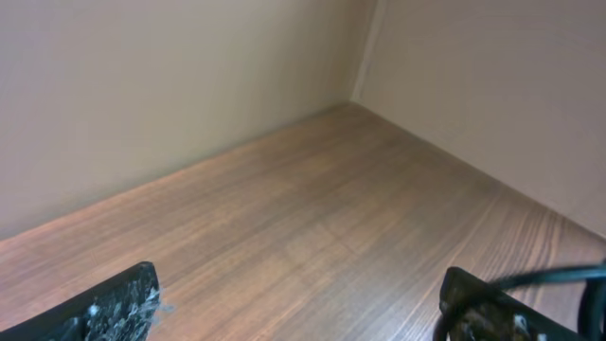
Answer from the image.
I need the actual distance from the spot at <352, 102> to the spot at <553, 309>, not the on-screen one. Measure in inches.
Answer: 28.5
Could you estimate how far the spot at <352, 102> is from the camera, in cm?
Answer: 100.9
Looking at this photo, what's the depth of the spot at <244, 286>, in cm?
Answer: 47.2
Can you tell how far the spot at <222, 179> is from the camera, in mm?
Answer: 646
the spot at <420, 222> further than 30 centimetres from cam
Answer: yep
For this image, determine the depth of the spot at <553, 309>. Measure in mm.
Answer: 519
